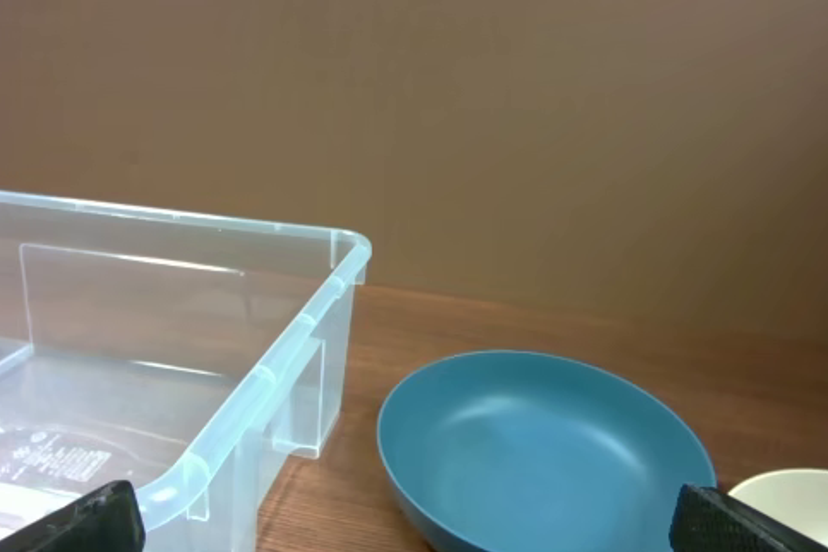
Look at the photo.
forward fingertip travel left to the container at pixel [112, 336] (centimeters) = 33
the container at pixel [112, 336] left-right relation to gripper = left
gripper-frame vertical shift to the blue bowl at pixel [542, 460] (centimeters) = 19 down
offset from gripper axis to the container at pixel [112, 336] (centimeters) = 26 left and 14 down
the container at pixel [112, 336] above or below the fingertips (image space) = above
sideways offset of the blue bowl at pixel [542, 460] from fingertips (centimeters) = 8 right
